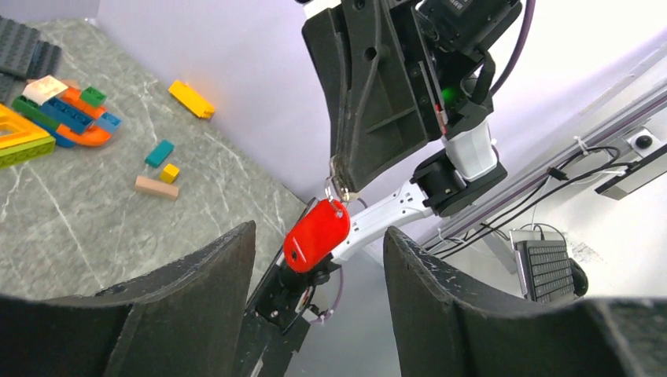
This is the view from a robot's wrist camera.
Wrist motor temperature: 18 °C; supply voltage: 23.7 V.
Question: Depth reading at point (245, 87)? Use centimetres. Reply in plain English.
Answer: Estimated at 83.0 centimeters.

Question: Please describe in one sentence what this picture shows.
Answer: A black gripper is in the foreground, with a white, black and red robotic arm beyond it and colourful toy blocks lying on a grey surface to the left.

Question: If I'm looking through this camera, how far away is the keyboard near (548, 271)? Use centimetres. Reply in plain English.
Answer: Approximately 69.4 centimeters.

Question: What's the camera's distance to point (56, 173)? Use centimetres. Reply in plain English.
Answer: Its depth is about 54.4 centimeters.

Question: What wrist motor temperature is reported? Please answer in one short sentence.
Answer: The reported wrist motor temperature is 18 °C.

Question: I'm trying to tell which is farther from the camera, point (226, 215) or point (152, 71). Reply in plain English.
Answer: Point (152, 71) is the farther one.

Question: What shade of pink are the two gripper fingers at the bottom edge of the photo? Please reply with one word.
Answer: Black

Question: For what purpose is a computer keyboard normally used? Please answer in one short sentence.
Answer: It is normally used for typing text and commands into a computer.

